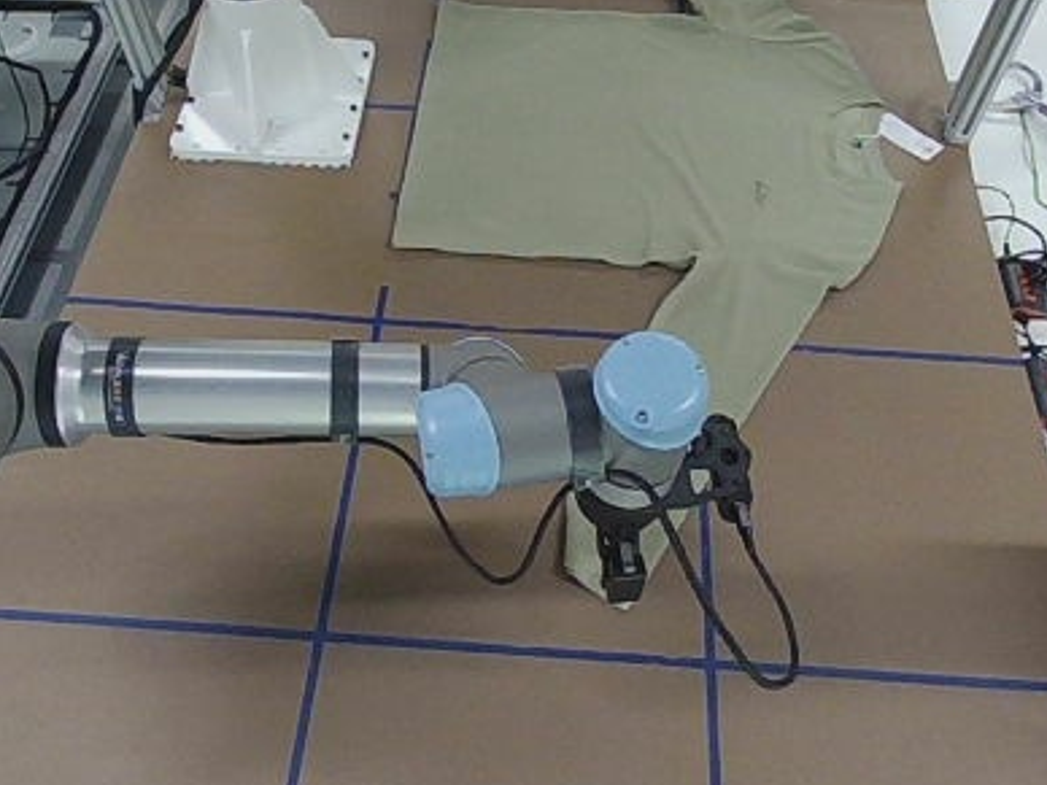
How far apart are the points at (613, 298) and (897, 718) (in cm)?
57.7
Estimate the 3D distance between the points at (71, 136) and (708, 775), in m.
2.248
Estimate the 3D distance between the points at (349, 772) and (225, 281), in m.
0.638
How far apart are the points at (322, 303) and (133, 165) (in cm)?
37.8
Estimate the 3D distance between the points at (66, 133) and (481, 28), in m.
1.399
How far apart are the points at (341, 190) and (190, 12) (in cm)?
30.7
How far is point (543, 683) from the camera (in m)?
0.993
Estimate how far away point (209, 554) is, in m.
1.070
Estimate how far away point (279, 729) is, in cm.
97.0
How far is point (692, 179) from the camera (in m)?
1.392
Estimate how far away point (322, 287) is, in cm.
128.2
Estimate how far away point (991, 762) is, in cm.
95.2
